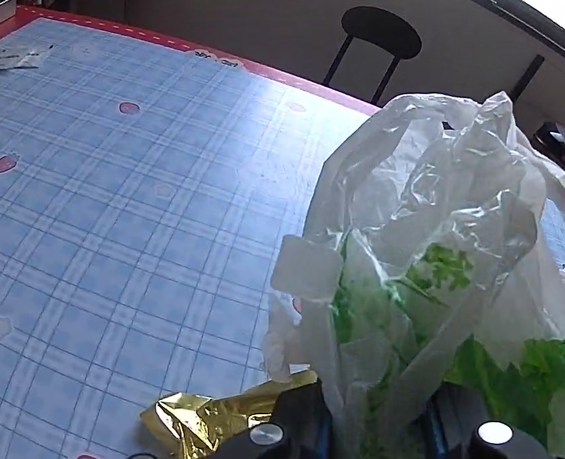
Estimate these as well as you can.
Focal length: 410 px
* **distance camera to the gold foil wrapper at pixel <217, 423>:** 192 millimetres.
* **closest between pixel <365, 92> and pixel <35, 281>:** Pixel <35, 281>.
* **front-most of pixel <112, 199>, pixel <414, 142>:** Pixel <414, 142>.
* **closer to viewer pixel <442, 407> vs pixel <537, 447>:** Pixel <537, 447>.
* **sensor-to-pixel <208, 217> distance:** 328 millimetres.
